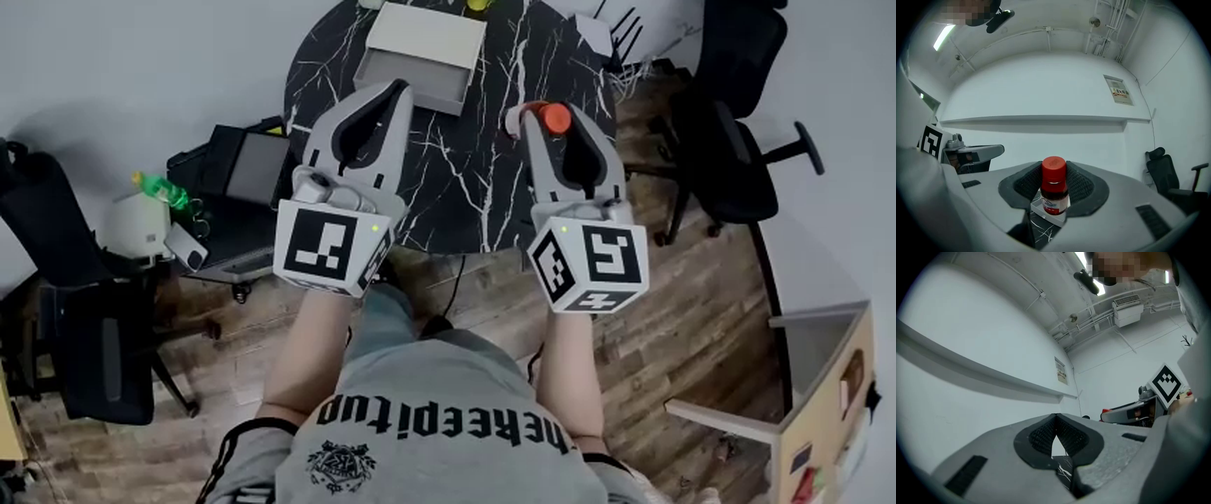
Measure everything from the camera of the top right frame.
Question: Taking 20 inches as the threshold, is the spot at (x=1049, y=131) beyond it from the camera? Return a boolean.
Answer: True

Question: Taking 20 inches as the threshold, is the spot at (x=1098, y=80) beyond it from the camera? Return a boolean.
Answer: True

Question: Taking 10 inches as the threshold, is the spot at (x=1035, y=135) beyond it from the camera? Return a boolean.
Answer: True

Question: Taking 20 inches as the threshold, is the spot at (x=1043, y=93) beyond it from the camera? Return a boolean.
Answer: True

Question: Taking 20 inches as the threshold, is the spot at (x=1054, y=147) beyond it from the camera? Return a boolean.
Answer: True

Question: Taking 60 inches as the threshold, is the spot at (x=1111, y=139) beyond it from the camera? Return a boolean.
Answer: False

